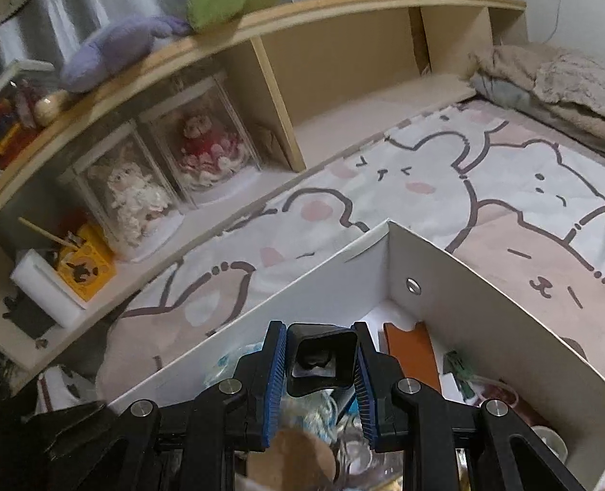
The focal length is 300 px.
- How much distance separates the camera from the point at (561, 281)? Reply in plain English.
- In camera coordinates, the point at (561, 281) has a depth of 261 millimeters.
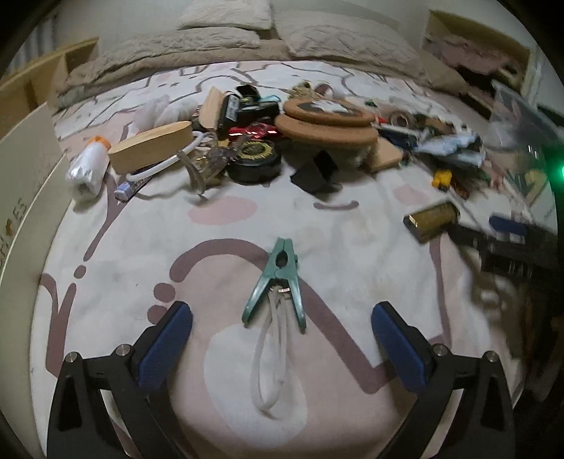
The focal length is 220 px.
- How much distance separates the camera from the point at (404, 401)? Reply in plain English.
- In camera coordinates, the point at (404, 401) has a depth of 75 millimeters.
